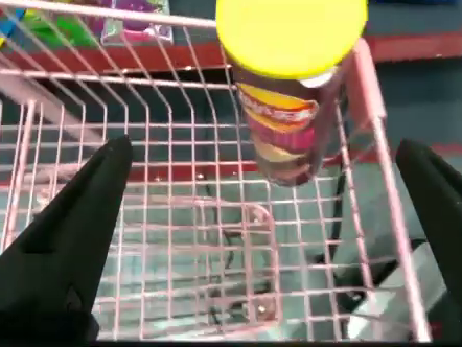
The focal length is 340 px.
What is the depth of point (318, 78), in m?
0.169
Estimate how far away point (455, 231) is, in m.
0.097
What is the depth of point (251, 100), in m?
0.197
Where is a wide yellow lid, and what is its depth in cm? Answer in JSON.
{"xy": [291, 13], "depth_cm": 16.9}
